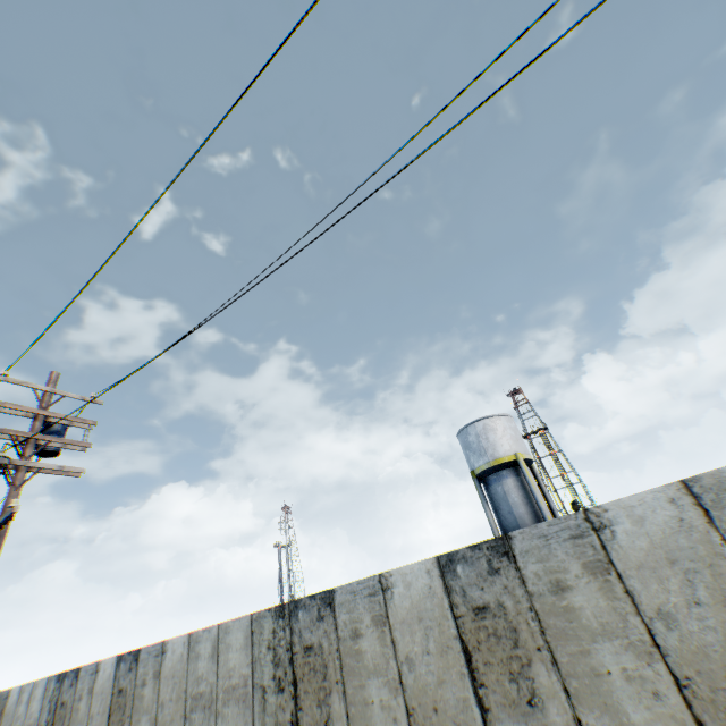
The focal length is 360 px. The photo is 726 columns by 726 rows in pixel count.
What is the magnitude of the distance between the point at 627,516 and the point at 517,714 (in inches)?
118

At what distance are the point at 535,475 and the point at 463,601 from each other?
21377mm

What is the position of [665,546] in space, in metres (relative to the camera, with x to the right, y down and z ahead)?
(3.78, 2.29, 4.54)

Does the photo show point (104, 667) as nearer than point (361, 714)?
No

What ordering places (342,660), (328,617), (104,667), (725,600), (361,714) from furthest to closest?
(104,667) → (328,617) → (342,660) → (361,714) → (725,600)

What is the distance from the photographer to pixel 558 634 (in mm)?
4855

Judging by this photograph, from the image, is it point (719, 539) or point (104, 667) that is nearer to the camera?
point (719, 539)

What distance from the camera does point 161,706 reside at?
8.88 m

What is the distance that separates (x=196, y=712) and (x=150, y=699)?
6.92 feet

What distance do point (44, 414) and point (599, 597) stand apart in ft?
38.3

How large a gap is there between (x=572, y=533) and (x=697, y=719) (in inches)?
78.3

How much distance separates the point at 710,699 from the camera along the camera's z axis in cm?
391

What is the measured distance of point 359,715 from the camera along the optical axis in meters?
6.02

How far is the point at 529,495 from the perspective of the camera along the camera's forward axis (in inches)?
869

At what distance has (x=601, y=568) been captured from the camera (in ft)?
15.8

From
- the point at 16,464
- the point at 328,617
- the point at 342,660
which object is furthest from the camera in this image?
the point at 16,464

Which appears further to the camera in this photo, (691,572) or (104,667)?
(104,667)

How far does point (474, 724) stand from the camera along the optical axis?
5.05 m

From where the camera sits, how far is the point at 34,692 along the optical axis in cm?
1298

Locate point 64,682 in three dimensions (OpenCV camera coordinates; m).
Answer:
(-9.89, 10.57, 12.02)

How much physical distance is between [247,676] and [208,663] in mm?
1482

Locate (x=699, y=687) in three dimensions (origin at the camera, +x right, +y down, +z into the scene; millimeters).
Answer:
(3688, 3564, 3980)

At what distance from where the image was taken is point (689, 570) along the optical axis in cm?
434
